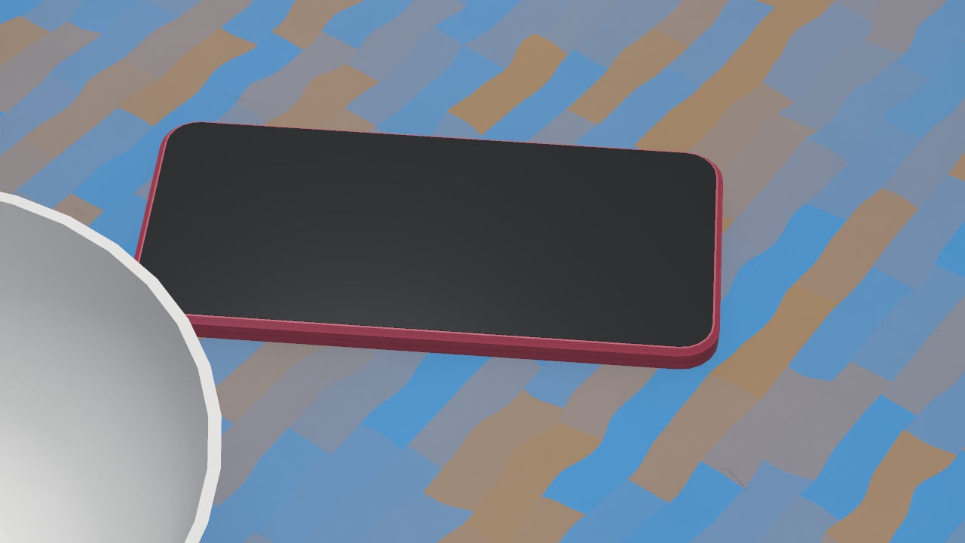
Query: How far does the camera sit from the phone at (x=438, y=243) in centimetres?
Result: 69.5
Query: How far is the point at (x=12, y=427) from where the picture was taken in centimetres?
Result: 64.7
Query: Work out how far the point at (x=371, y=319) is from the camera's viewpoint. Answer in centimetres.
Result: 67.6
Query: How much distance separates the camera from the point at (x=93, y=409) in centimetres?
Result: 63.7
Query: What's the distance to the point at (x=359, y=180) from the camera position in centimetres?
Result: 71.1
